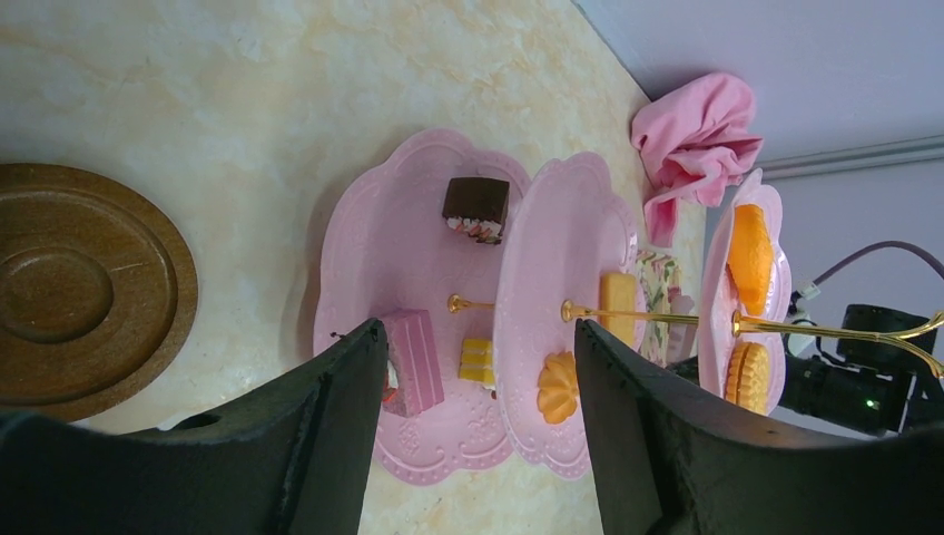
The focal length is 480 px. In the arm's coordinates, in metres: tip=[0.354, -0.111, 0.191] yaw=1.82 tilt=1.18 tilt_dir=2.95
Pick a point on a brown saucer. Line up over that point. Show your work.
Brown saucer: at (96, 261)
Going straight down, the gripper lands at: (252, 326)
Offset right in the image ≈ -0.074 m
Offset up in the image ≈ 0.029 m
Image right, in the arm's axes = (cos(yaw), sin(yaw)) = (cos(1.82), sin(1.82)) = (-0.247, 0.969)
Image up, in the arm's axes = (-sin(yaw), cos(yaw)) = (-0.969, -0.247)
Move = offset right × image right + offset up × image up = -0.074 × (-0.247, 0.969) + 0.029 × (-0.969, -0.247) = (-0.010, -0.079) m
Goal = tip + move = (0.354, -0.111) + (-0.010, -0.079) = (0.344, -0.190) m
Length of the move = √((-0.010)² + (-0.079)²) = 0.080 m
Lined up to begin with (within 0.02 m)? 0.080 ≥ 0.02, so no
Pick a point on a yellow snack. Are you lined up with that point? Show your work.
Yellow snack: at (751, 247)
Going straight down, the gripper lands at: (252, 326)
Offset right in the image ≈ 0.140 m
Offset up in the image ≈ 0.038 m
Image right, in the arm's axes = (cos(yaw), sin(yaw)) = (cos(1.82), sin(1.82)) = (-0.247, 0.969)
Image up, in the arm's axes = (-sin(yaw), cos(yaw)) = (-0.969, -0.247)
Move = offset right × image right + offset up × image up = 0.140 × (-0.247, 0.969) + 0.038 × (-0.969, -0.247) = (-0.071, 0.126) m
Goal = tip + move = (0.354, -0.111) + (-0.071, 0.126) = (0.283, 0.015) m
Length of the move = √((-0.071)² + 0.126²) = 0.145 m
Lined up (within 0.02 m)? 0.145 ≥ 0.02, so no
